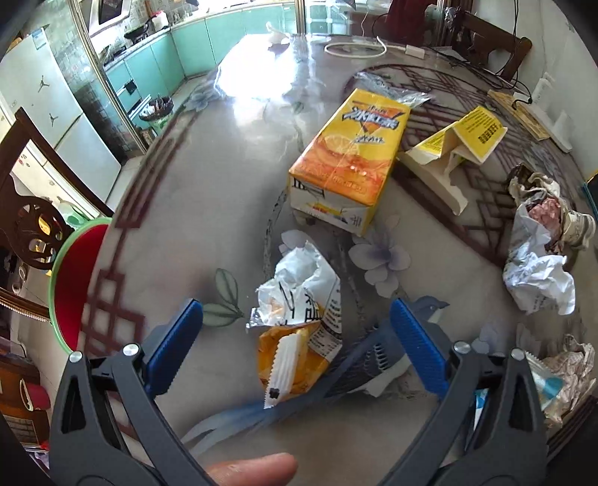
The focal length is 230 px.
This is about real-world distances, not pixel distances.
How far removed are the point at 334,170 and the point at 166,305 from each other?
5.67 inches

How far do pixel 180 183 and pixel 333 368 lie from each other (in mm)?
193

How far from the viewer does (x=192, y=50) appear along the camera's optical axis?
1.726m

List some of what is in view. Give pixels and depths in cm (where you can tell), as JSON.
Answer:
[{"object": "torn yellow box", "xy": [459, 146], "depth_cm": 13.8}, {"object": "bench", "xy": [232, 180], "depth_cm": 18.5}, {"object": "crumpled white paper", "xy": [538, 277]}, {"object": "dark chair", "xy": [34, 224]}, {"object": "red bin", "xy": [75, 284]}, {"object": "orange carton", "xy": [348, 161], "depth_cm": 13.7}]

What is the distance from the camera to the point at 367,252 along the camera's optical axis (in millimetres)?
148

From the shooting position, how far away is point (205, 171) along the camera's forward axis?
0.193m

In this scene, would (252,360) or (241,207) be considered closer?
(252,360)

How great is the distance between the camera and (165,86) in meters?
1.700

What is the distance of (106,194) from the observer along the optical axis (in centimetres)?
121.7

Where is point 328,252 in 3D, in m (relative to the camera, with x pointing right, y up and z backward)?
(0.020, -0.012, -0.150)

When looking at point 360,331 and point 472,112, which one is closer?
point 360,331

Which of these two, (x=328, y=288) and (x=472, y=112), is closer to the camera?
(x=328, y=288)

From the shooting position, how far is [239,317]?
0.436ft

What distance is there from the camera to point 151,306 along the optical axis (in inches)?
5.39

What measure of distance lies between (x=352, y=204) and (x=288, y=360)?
0.088 meters

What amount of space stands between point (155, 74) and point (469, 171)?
2.525 metres

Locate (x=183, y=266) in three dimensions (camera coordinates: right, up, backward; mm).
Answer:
(-83, -23, -150)

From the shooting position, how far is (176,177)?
194mm
